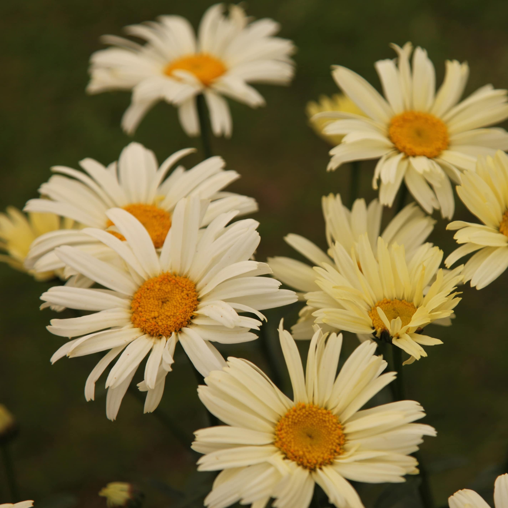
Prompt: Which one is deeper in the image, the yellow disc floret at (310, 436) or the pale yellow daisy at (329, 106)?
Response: The pale yellow daisy

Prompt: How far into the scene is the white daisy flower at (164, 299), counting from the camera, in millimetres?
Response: 291 millimetres

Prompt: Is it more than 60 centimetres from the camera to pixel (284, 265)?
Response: No

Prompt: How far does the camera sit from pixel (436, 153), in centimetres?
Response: 31.9 centimetres

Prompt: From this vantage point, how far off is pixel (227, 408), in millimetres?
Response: 265 millimetres

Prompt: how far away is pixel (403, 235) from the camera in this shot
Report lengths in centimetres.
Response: 30.5 centimetres

